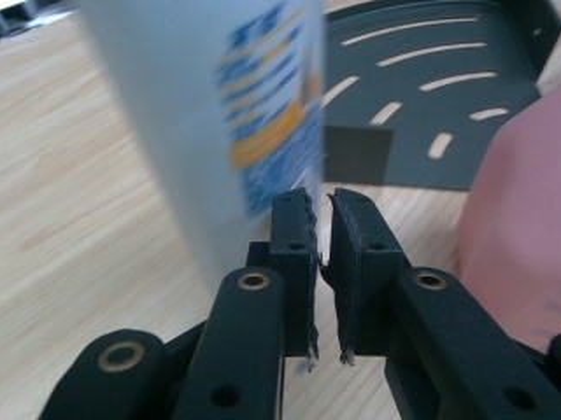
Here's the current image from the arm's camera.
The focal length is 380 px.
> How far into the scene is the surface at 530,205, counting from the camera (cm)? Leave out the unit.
10.4
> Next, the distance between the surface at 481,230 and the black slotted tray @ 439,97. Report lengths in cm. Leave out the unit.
15.1
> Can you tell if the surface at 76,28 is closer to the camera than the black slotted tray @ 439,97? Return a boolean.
False
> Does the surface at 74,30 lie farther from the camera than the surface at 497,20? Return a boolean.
True
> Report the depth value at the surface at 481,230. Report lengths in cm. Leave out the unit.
12.8
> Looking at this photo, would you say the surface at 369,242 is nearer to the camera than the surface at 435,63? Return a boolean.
True
